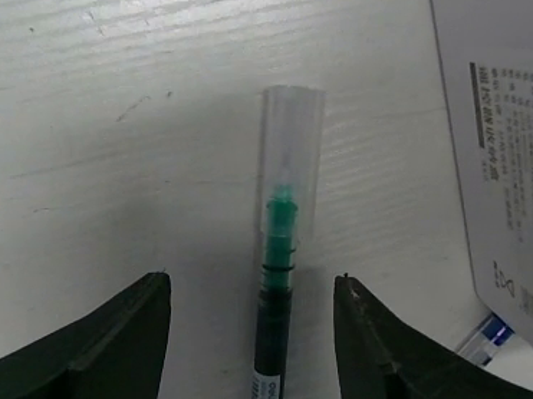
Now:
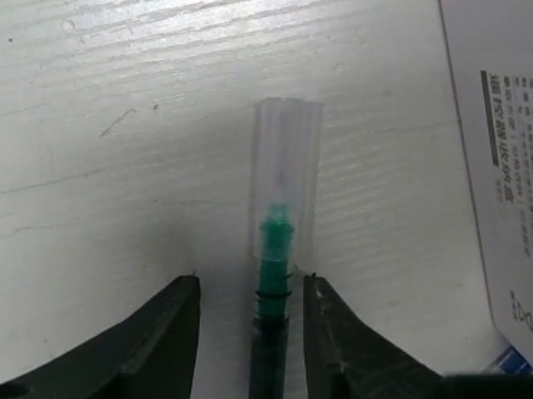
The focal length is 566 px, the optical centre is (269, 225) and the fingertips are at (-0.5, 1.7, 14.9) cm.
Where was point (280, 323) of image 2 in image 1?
[284, 295]
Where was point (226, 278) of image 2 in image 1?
[232, 253]
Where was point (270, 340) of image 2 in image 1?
[275, 311]
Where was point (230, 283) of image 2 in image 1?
[236, 258]
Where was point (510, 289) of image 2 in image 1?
[493, 259]
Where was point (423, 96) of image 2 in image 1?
[414, 85]
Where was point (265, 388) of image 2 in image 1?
[270, 355]
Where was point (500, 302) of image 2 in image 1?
[483, 271]
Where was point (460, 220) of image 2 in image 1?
[447, 197]
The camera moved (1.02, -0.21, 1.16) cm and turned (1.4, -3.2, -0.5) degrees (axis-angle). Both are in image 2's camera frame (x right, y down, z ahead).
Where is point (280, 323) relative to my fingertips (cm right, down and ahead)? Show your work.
In image 1: (284, 295)
Lens distortion: small
Corrected for the turn = (284, 295) rotated by (-1.4, 3.2, 0.5) degrees = (315, 310)
Disparity in x = 315 - 280 = 35 px
Pixels from centre = 315 - 269 = 46 px
Depth = (focal length × move right - pixels from centre × move ahead) / disparity = (566 × 1.02 - 46 × 1.16) / 35 = (577.32 - 53.36) / 35 = 523.96 / 35 = 15.0 cm
Right of the camera = (x - centre x) × depth / focal length = (280 - 269) × 15.0 / 566 = 0.3 cm
Down from the camera = (y - centre y) × depth / focal length = (323 - 225) × 15.0 / 566 = 2.6 cm
From the fingertips = (right, down, depth) - fingertips = (0.3, 2.6, 15.0) - (-0.5, 1.7, 14.9) = (0.8, 0.9, 0.1) cm
Would closing now pinch that exact spot? yes
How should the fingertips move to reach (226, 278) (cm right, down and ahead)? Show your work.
In image 1: (232, 253)
Lens distortion: small
Corrected for the turn = (232, 253) rotated by (-1.4, 3.2, 0.5) degrees = (263, 267)
Disparity in x = 263 - 226 = 37 px
Pixels from centre = 263 - 269 = -6 px
Depth = (focal length × move right - pixels from centre × move ahead) / disparity = (566 × 1.02 - (-6) × 1.16) / 37 = (577.32 - (-6.96)) / 37 = 584.28 / 37 = 15.8 cm
Right of the camera = (x - centre x) × depth / focal length = (226 - 269) × 15.8 / 566 = -1.2 cm
Down from the camera = (y - centre y) × depth / focal length = (278 - 225) × 15.8 / 566 = 1.5 cm
From the fingertips = (right, down, depth) - fingertips = (-1.2, 1.5, 15.8) - (-0.5, 1.7, 14.9) = (-0.7, -0.2, 0.9) cm
Would closing now pinch that exact spot? maybe
